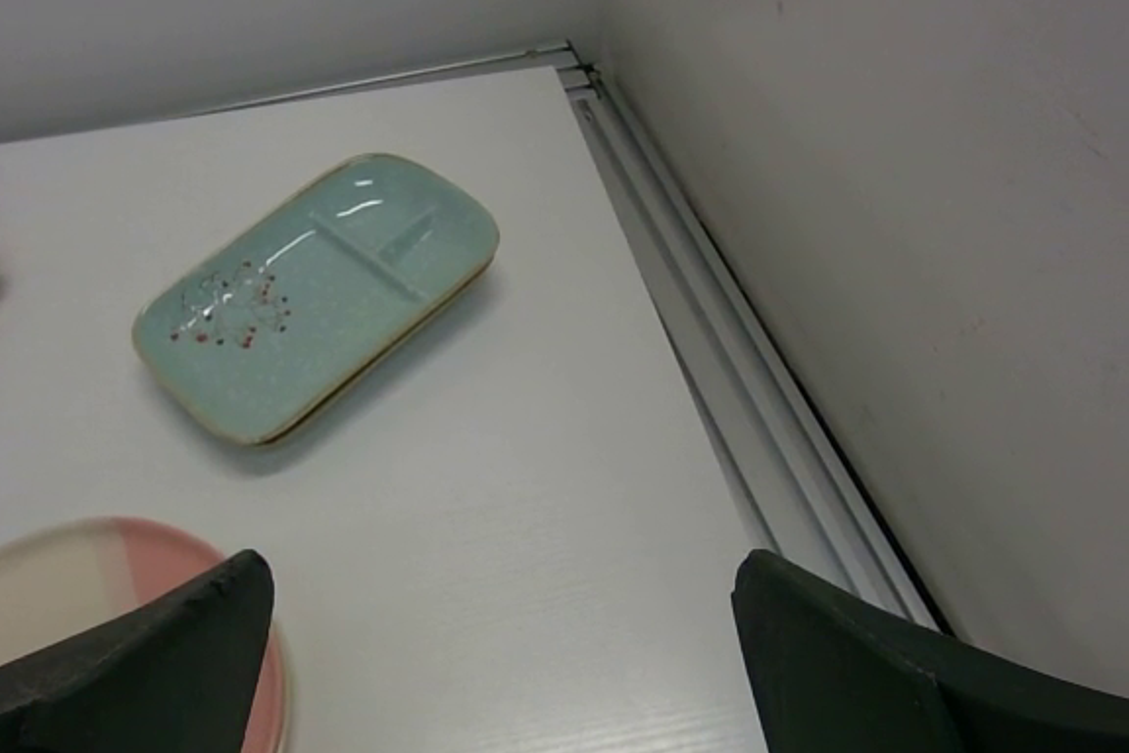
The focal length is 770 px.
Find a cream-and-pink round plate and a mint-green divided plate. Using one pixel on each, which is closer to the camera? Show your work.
Cream-and-pink round plate: pixel (59, 583), depth ≈ 39.3 cm
Mint-green divided plate: pixel (281, 318), depth ≈ 47.3 cm
Comparison: 39.3 < 47.3
Closer to the camera: cream-and-pink round plate
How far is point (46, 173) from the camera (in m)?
0.58
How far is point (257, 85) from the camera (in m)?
0.67
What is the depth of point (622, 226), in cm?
55.3
